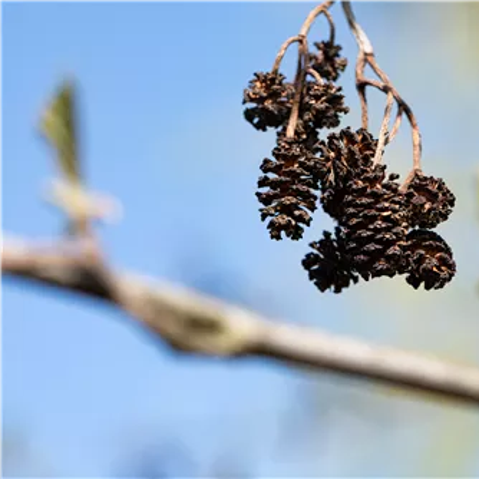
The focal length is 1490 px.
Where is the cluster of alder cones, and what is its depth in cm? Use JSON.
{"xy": [342, 185], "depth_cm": 22.4}
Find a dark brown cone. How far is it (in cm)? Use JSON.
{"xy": [375, 225], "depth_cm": 21.5}
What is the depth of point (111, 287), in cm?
15.1
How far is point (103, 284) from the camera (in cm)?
15.1
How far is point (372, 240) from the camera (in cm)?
21.4
